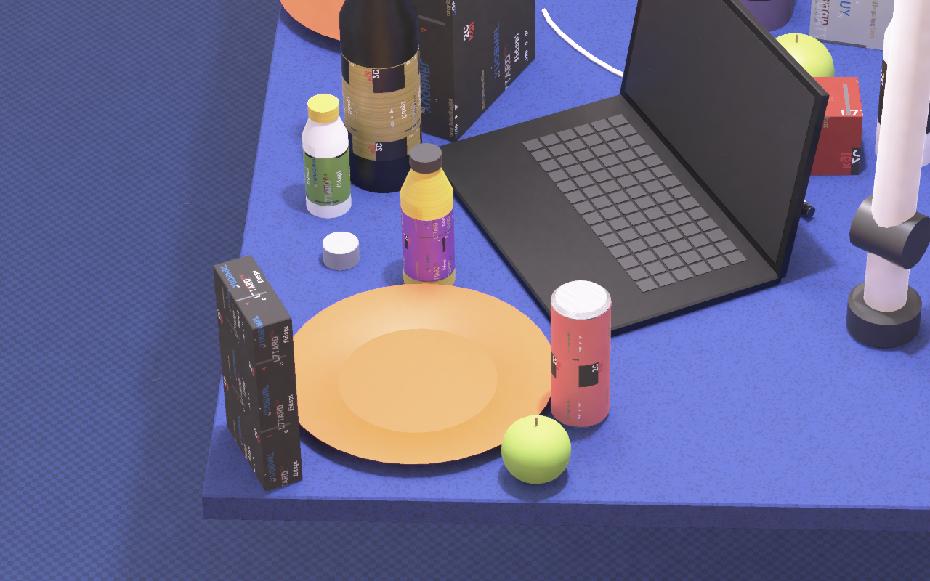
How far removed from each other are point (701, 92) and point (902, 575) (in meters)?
0.995

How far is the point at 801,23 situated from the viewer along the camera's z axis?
3.260 meters

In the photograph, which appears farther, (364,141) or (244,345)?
(364,141)

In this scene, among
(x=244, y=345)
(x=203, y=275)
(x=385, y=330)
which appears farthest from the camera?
(x=203, y=275)

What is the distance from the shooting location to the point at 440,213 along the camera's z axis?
286.2 cm

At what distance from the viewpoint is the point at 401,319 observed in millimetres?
2879

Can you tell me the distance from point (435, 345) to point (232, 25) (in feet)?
6.401

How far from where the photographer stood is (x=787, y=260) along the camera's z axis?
114.36 inches

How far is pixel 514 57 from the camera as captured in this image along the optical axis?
10.402 feet

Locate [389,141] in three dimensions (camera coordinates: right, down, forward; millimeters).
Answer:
(-73, -145, 3004)

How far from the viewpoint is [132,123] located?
14.864 ft

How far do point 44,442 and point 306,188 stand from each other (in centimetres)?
109.7

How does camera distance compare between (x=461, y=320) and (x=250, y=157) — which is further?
(x=250, y=157)

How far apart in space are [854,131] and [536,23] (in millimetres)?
415

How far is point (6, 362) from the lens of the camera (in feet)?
13.494

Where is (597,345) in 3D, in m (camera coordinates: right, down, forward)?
(0.116, 0.048, 2.707)

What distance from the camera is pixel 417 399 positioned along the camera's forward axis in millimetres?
2796
